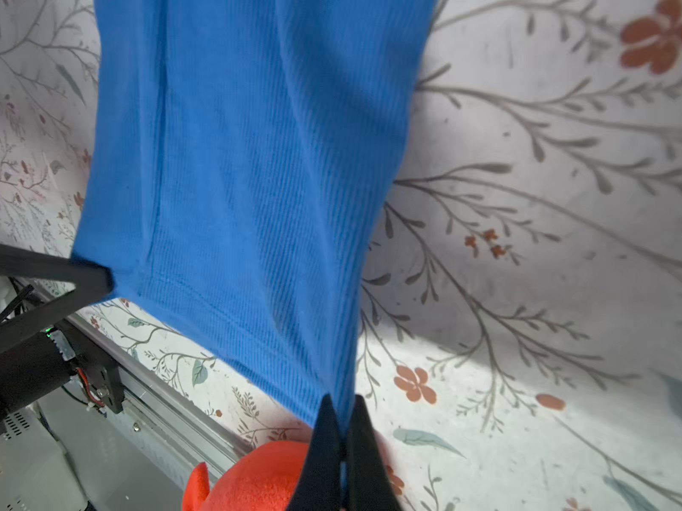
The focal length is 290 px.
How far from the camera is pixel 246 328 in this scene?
14.9 cm

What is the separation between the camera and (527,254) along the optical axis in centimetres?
8.9

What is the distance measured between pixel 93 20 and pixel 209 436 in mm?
276

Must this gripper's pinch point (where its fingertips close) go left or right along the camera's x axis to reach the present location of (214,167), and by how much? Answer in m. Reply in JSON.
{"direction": "left", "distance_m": 0.054}

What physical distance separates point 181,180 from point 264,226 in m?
0.052

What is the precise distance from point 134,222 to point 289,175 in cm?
10.7

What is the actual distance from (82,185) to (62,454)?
704 mm

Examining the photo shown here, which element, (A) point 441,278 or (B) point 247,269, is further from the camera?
(B) point 247,269

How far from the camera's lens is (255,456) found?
0.166 meters

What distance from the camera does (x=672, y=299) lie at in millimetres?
75

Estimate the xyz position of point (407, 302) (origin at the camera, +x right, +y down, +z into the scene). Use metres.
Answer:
(0.027, 0.017, 0.114)

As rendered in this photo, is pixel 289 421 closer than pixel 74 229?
Yes

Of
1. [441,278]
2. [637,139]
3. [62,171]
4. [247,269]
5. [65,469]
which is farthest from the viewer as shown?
[65,469]

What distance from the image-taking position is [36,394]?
31.2 cm

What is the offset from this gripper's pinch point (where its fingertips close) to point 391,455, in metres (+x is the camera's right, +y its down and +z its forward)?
(0.025, 0.046, 0.049)

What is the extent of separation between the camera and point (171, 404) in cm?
26.0

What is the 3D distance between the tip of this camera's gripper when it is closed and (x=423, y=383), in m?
0.044

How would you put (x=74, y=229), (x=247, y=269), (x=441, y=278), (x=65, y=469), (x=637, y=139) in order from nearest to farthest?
1. (x=637, y=139)
2. (x=441, y=278)
3. (x=247, y=269)
4. (x=74, y=229)
5. (x=65, y=469)

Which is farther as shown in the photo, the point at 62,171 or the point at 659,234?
the point at 62,171

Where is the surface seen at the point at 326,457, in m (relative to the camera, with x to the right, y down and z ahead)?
(-0.003, 0.044, 0.068)

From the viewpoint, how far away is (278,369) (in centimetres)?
15.1

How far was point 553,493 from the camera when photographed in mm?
109

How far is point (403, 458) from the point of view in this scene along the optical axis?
141 millimetres

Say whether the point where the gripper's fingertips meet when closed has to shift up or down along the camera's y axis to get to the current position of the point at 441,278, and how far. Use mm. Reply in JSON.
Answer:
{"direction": "up", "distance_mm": 40}

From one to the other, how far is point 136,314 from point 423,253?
24.6cm

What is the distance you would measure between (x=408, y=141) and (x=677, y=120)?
0.064 meters

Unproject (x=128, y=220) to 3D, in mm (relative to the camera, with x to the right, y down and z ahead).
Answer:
(-119, -19, 162)
